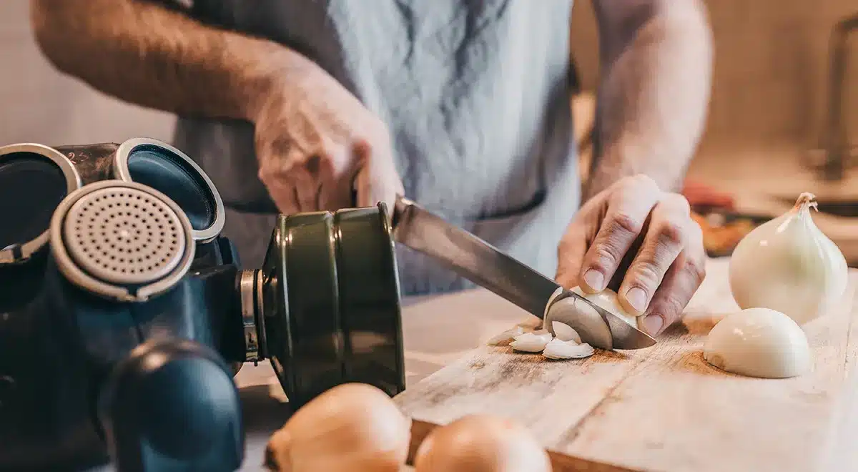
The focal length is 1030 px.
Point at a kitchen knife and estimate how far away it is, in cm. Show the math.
Pixel: (494, 269)
Endpoints: (394, 214), (648, 346)
Apparent span = √((648 − 394)² + (346 − 214)²) = 286 px
Real span ≈ 17.2 cm
Distance from the camera = focal length × real span / apparent span = 1030 × 17.2 / 286 = 61.9 cm
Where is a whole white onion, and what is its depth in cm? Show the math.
Pixel: (789, 267)
Endpoints: (729, 270), (844, 262)
Apparent span = √((844 − 729)² + (270 − 262)²) = 115 px
Real span ≈ 7.2 cm
Distance from the camera = focal length × real span / apparent span = 1030 × 7.2 / 115 = 64.5 cm
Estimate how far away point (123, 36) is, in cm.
70.5
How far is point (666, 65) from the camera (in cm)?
85.7
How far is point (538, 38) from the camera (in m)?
0.870
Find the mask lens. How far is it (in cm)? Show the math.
Pixel: (175, 183)
Endpoints: (126, 141), (222, 224)
Apparent span = √((222 − 126)² + (224 − 141)²) = 127 px
Real span ≈ 6.5 cm
Distance from the camera = focal length × real span / apparent span = 1030 × 6.5 / 127 = 52.7 cm
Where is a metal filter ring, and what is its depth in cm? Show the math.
Pixel: (121, 240)
Endpoints: (51, 227), (192, 254)
Apparent span = √((192 − 51)² + (254 − 227)²) = 144 px
Real span ≈ 6.6 cm
Distance from the camera = focal length × real span / apparent span = 1030 × 6.6 / 144 = 47.2 cm
